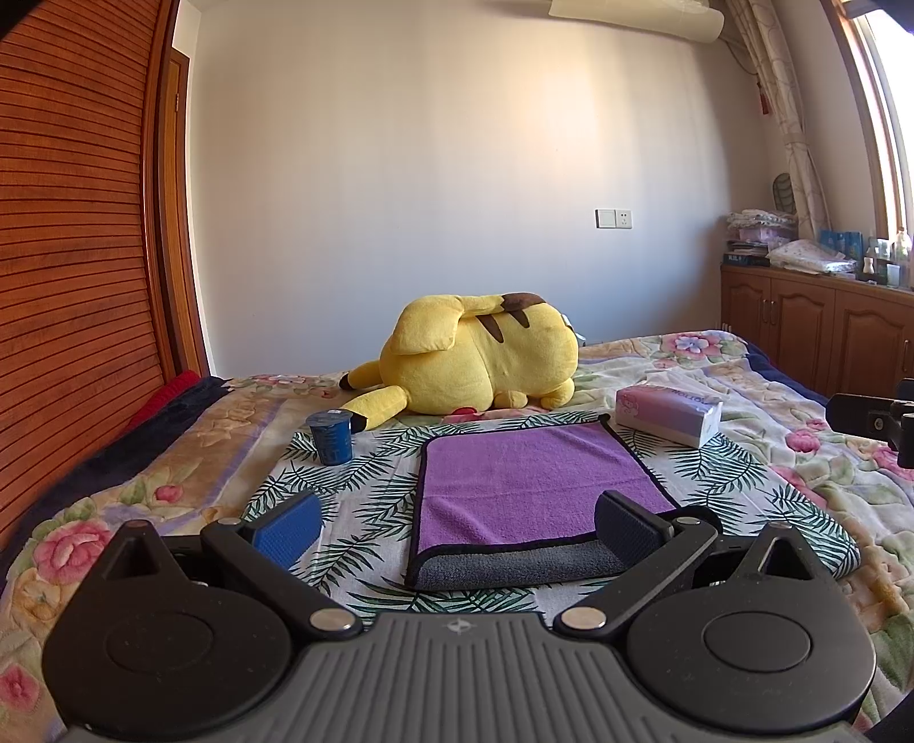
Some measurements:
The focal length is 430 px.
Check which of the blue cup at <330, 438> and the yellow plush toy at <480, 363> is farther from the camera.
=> The yellow plush toy, by depth.
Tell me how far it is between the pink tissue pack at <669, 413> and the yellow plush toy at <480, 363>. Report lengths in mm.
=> Somewhere around 349 millimeters.
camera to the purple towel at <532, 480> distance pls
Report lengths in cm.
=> 49 centimeters, roughly.
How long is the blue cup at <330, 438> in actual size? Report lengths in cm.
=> It's 8 centimeters long.
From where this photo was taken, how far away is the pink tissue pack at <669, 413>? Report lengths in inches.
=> 22 inches from the camera.
